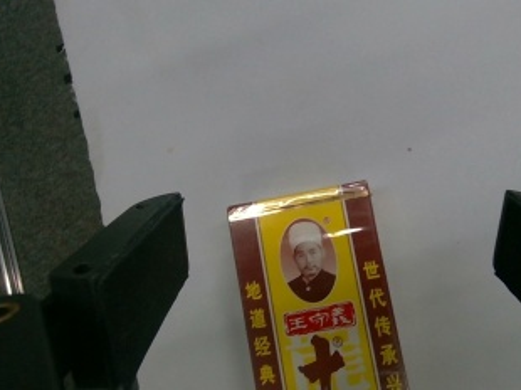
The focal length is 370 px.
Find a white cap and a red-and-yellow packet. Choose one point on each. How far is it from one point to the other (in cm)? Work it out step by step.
White cap: pixel (303, 232), depth ≈ 14.6 cm
Red-and-yellow packet: pixel (323, 340), depth ≈ 14.0 cm
Difference across the image ≈ 4.1 cm
Depth difference = 14.6 - 14.0 = 0.6 cm
Straight-line distance = √(difference across the image² + depth difference²) = √(4.1² + 0.6²) = 4.1 cm
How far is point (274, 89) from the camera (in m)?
0.180
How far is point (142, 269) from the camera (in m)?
0.075
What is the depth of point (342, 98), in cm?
17.6
